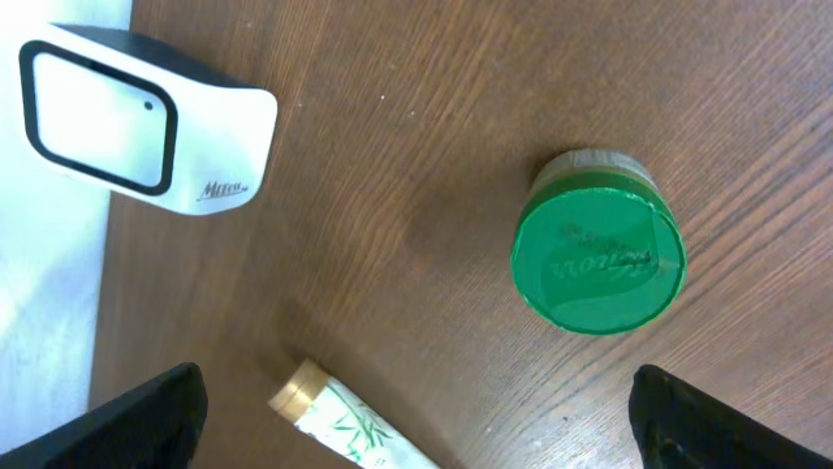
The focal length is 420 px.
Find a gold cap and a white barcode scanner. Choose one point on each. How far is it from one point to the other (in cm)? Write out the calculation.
Gold cap: at (290, 403), depth ≈ 32.6 cm
White barcode scanner: at (137, 121), depth ≈ 24.4 cm
Difference in the image plane ≈ 20.7 cm
Depth difference = 32.6 - 24.4 = 8.2 cm
Total distance = √(difference in the image plane² + depth difference²) = √(20.7² + 8.2²) = 22.3 cm
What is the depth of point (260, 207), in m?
0.33
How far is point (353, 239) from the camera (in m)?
0.31
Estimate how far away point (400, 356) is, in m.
0.33
